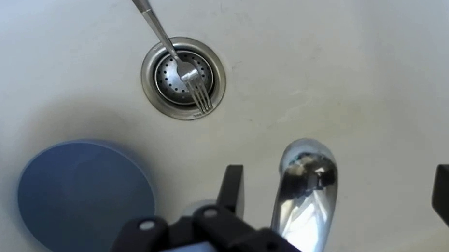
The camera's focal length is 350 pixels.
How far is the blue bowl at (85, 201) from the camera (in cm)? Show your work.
Physical size ~ 16.2 cm
Opposite edges: (35, 238), (127, 156)
Size in pixels = sqrt((127 - 35)**2 + (238 - 156)**2) = 123 px
Depth = focal length * physical size / size in pixels = 350 * 16.2 / 123 = 46.1 cm
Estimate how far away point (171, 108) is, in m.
0.500
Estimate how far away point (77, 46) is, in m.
0.459
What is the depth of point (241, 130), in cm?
51.2
